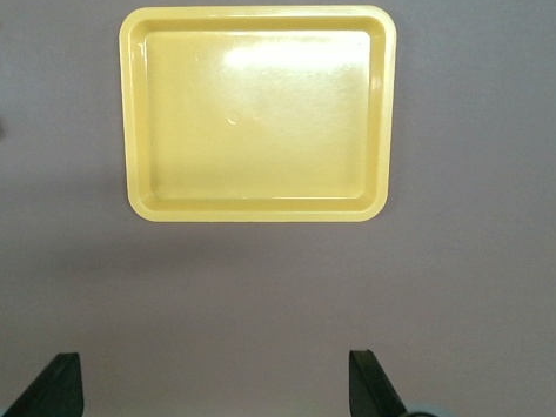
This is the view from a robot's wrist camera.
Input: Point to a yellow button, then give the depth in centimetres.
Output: I'd need a view that shows the yellow button, and this one doesn't.
Input: How far would I have to move to get from the spot at pixel (136, 397) to the spot at pixel (506, 361) in a straight line? A rough figure will do.
Output: 54 centimeters.
Input: Find the yellow tray. Give the pixel, then the depth in centimetres.
Output: (255, 109), 58 centimeters
